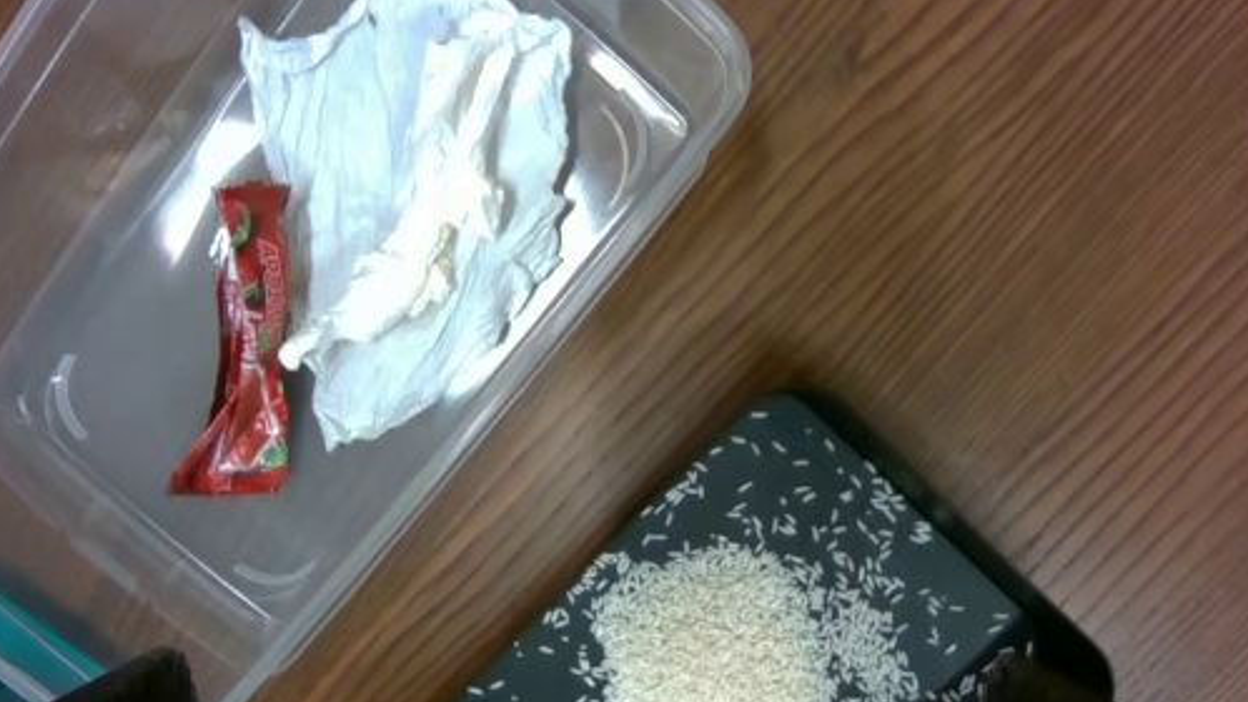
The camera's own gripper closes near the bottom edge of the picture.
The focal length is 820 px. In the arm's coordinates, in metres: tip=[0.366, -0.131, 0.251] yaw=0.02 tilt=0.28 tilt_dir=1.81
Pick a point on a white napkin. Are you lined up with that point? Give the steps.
White napkin: at (409, 101)
Going straight down, the gripper lands at: (625, 387)
Offset right in the picture ≈ -0.087 m
Offset up in the picture ≈ 0.117 m
Picture right, in the arm's axes = (cos(yaw), sin(yaw)) = (cos(0.02), sin(0.02)) = (1.000, 0.020)
Picture up, in the arm's axes = (-sin(yaw), cos(yaw)) = (-0.020, 1.000)
Move = offset right × picture right + offset up × picture up = -0.087 × (1.000, 0.020) + 0.117 × (-0.020, 1.000) = (-0.089, 0.115) m
Target = tip + move = (0.366, -0.131) + (-0.089, 0.115) = (0.277, -0.016) m
Distance to move = √((-0.089)² + 0.115²) = 0.145 m
Lined up (within 0.02 m)? 0.145 ≥ 0.02, so no
